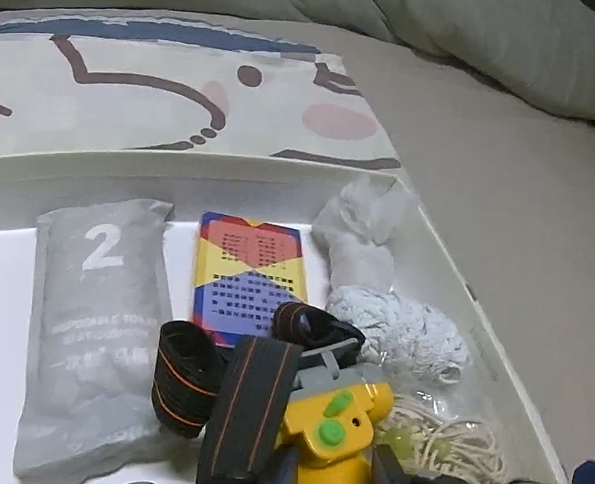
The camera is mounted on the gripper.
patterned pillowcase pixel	x=93, y=93
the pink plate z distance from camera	Not in view.
